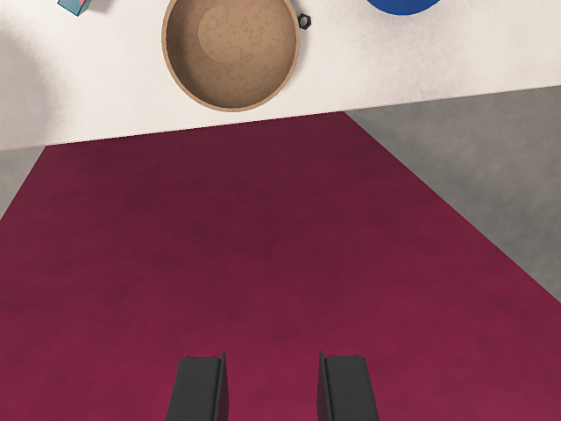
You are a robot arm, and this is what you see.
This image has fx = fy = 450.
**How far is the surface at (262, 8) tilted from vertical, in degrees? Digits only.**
43

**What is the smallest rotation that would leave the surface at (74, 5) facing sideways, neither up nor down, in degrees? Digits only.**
89

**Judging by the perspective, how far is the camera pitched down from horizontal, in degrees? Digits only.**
58

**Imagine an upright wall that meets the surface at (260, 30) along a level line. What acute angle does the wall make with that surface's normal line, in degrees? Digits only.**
38

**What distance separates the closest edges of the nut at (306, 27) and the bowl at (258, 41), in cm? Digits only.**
1.9

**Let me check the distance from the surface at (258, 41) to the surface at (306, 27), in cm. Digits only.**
3.7

